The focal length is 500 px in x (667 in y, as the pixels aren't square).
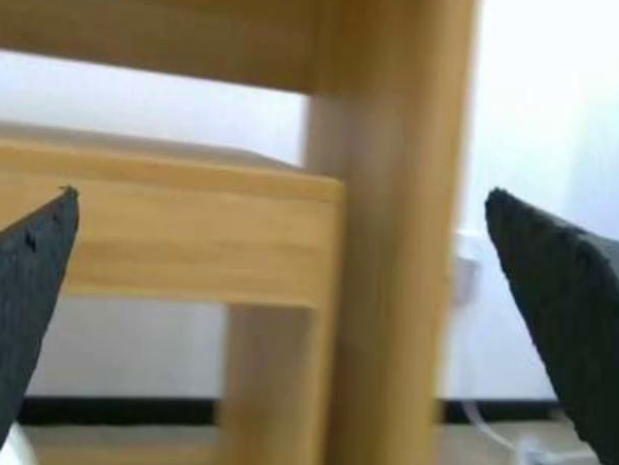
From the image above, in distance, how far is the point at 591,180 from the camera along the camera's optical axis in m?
1.373

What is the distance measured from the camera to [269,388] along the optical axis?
600mm

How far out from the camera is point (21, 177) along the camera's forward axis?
36.4 centimetres

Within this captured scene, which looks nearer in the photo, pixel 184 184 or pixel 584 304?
pixel 584 304

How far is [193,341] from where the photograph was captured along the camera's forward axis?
110.6cm

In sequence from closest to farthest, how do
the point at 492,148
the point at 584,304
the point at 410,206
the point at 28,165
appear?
the point at 584,304
the point at 28,165
the point at 410,206
the point at 492,148

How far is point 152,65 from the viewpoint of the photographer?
688 millimetres

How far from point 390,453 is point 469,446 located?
0.788 meters

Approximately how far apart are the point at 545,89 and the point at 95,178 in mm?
1190

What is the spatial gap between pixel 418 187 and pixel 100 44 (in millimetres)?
457

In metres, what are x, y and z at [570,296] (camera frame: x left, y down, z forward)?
(-0.050, 0.009, 0.104)

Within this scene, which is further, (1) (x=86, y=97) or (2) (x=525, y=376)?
(2) (x=525, y=376)

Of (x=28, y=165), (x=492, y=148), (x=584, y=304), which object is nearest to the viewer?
(x=584, y=304)

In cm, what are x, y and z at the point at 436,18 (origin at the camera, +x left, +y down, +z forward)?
(-11.6, -15.0, 47.9)

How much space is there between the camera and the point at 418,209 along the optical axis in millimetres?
498

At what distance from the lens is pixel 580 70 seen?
1.311 m

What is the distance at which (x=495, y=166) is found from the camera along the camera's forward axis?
50.31 inches

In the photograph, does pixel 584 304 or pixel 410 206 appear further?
pixel 410 206

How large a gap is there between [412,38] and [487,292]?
0.924 meters

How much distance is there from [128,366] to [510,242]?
106.8 cm

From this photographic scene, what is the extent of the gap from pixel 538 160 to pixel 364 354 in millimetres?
913

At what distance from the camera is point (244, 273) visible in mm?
435

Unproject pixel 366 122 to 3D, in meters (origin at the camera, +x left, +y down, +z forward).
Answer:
(-0.064, -0.097, 0.598)
